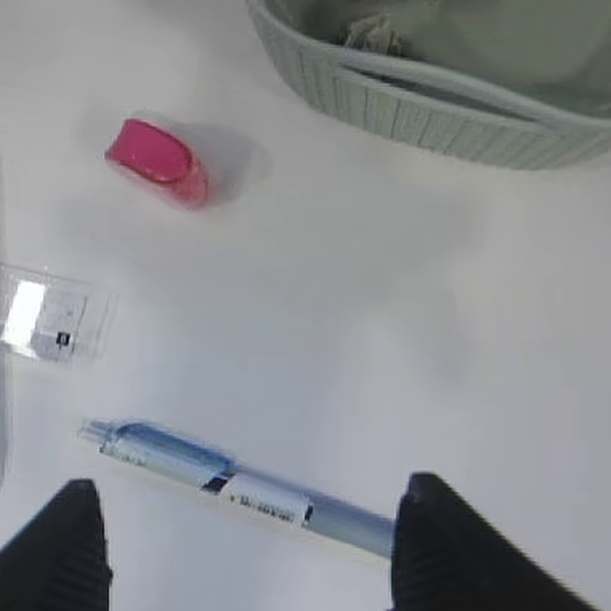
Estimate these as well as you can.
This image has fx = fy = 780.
Q1. How wide is the pink sharpener from the gripper's point of view? Measure in cm.
A1. 1.9

Q2. Not the pixel distance, the real one: how far is the woven-look basket at (x=549, y=74) from the blue-grey pen at (x=146, y=445)? Measure in cm.
A2. 21.4

Q3. Looking at this picture, how long is the pink sharpener? Measure in cm.
A3. 3.9

Q4. the depth at the pink sharpener? Measure in cm.
A4. 28.9

